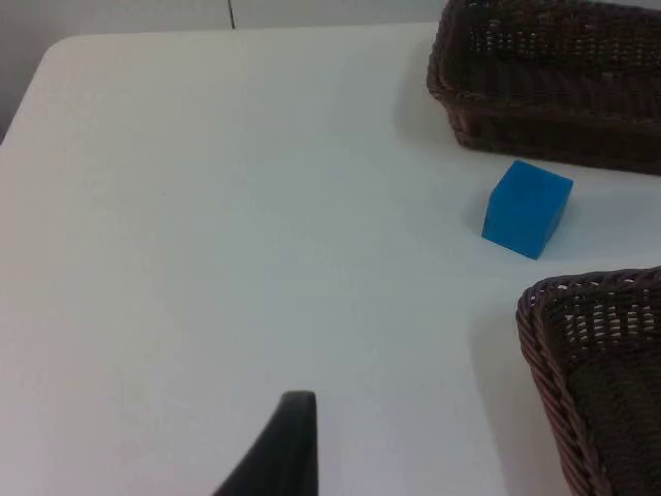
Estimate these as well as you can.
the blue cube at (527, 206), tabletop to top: 5cm.
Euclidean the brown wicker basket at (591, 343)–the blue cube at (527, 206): 11cm.
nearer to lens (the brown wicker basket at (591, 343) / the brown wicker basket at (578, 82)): The brown wicker basket at (591, 343).
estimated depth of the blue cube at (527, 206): 49cm.
